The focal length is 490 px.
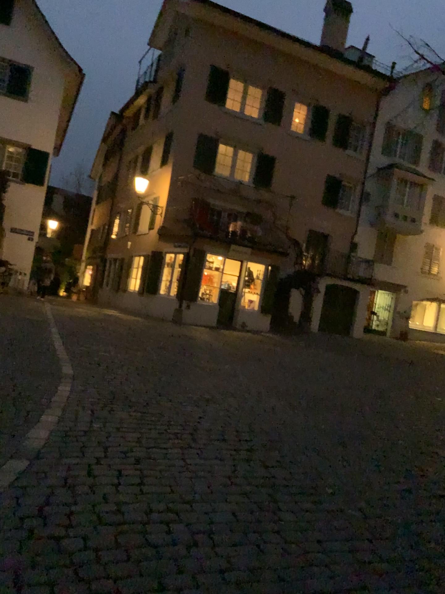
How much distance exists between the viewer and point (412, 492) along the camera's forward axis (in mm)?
3771

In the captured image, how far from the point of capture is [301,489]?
3.52 m

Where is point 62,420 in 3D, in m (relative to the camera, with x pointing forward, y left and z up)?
(4.20, 1.35, -1.10)

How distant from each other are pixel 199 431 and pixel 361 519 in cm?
174

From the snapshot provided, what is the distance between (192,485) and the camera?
10.8 ft

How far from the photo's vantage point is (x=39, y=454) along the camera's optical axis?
11.2 feet

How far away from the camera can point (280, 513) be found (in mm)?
3105

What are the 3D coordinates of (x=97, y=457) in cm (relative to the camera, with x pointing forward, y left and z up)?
(352, 89, -118)

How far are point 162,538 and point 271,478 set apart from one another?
1276mm

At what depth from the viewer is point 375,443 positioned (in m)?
4.87

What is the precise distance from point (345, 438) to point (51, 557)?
3.33 metres

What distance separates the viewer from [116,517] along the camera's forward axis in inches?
107

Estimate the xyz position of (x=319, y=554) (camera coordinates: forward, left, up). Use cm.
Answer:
(269, -53, -144)

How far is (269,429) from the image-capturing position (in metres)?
4.90

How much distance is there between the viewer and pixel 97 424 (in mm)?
4227
